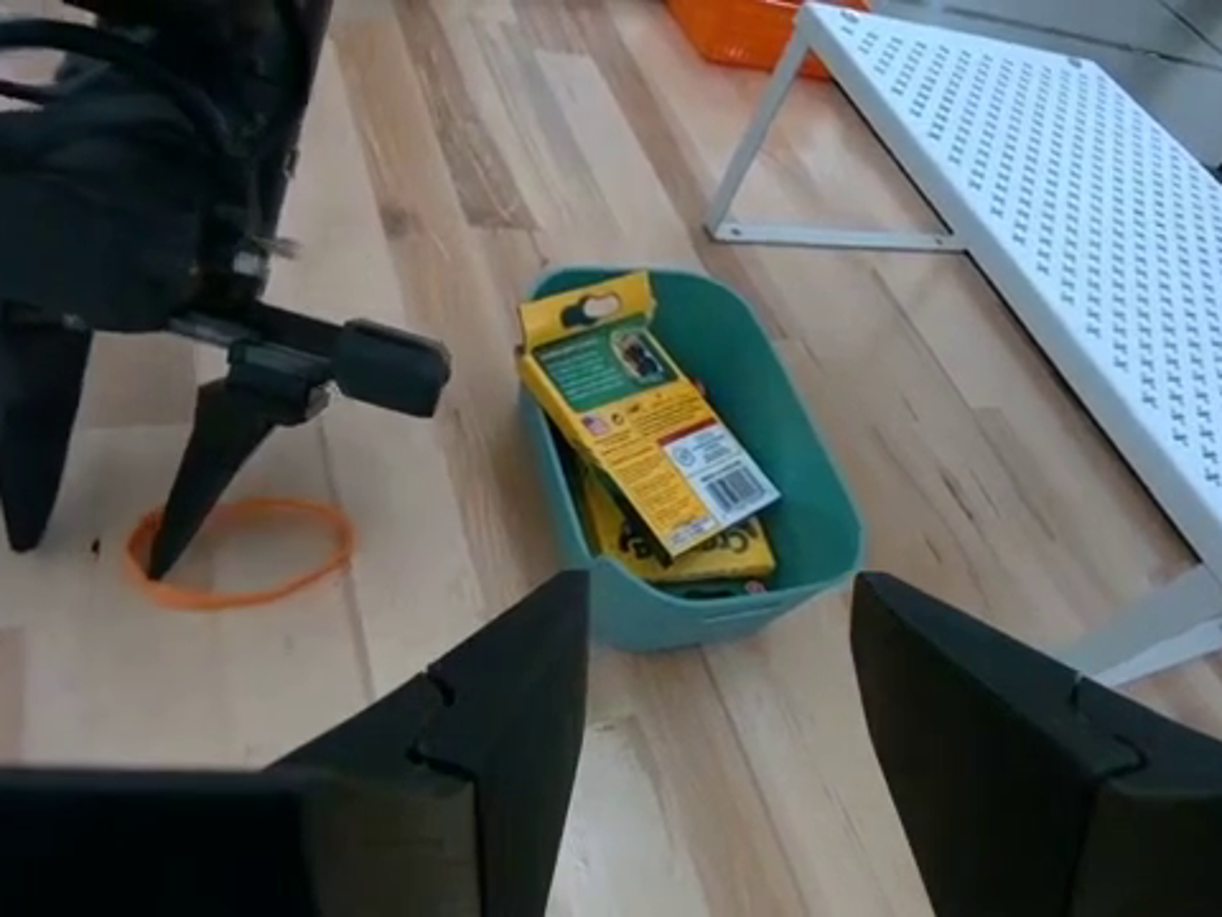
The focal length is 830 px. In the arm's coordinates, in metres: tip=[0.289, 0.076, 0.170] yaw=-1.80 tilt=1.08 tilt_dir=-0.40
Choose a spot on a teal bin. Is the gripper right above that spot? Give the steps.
Teal bin: pixel (810, 520)
Where the gripper would land: (485, 907)
Offset right in the image ~ 0.105 m
Offset up in the image ~ 0.139 m
Image right, in the arm's axes = (cos(yaw), sin(yaw)) = (cos(-1.80), sin(-1.80)) = (-0.227, -0.974)
Image up, in the arm's axes = (-sin(yaw), cos(yaw)) = (0.974, -0.227)
Move = offset right * image right + offset up * image up = 0.105 * (-0.227, -0.974) + 0.139 * (0.974, -0.227) = (0.112, -0.134) m
Target = tip + move = (0.289, 0.076) + (0.112, -0.134) = (0.401, -0.058) m
Length of the move = sqrt(0.112**2 + (-0.134)**2) = 0.175 m
Lined up (within 0.02 m)? 0.175 >= 0.02, so no
